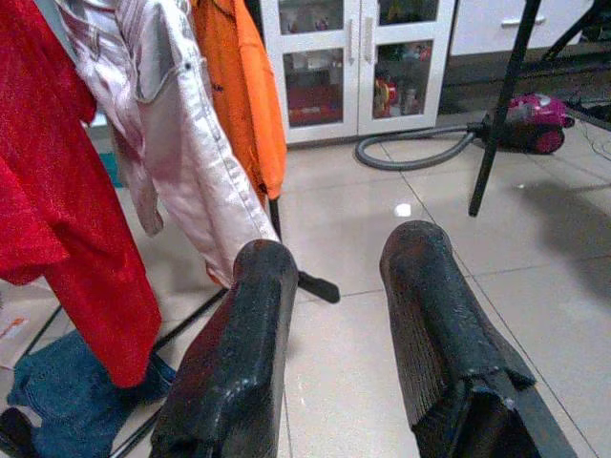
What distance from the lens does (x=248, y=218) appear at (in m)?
0.542

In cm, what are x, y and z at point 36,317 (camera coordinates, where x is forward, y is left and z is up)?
(103.0, 71.4, -23.1)

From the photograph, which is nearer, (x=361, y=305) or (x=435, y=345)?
(x=435, y=345)

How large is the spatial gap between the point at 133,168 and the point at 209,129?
0.820 ft

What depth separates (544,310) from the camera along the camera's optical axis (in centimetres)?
93.9

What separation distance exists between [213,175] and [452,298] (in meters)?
0.470

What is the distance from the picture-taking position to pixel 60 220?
47.2cm

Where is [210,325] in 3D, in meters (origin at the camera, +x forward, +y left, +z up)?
(0.073, 0.018, -0.018)

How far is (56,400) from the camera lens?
0.786 meters

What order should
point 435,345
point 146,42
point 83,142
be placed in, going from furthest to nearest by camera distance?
point 83,142 → point 146,42 → point 435,345

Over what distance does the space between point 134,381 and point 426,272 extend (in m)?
0.710

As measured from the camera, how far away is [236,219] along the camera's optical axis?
1.762 feet

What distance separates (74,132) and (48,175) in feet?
0.426

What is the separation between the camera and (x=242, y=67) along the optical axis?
499mm

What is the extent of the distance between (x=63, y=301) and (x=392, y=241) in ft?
1.813

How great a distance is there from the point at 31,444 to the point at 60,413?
6.3cm

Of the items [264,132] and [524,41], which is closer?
[264,132]

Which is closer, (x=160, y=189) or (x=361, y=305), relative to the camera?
(x=160, y=189)

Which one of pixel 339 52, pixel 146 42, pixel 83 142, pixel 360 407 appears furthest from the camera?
pixel 339 52

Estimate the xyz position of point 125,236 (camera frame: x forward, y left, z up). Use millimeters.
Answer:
(677, 314, -11)

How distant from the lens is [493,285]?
1.011 metres

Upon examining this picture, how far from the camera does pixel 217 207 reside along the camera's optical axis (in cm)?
53.0

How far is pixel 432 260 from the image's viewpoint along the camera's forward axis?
7.9 cm
